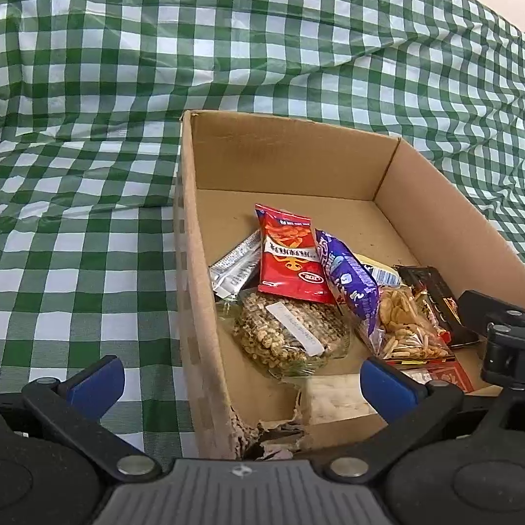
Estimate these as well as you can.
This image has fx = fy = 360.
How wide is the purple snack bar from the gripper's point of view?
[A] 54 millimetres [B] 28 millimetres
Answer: B
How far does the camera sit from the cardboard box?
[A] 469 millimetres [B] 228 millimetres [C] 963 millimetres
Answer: A
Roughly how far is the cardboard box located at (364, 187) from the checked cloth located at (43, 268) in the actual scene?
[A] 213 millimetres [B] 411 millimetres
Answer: B
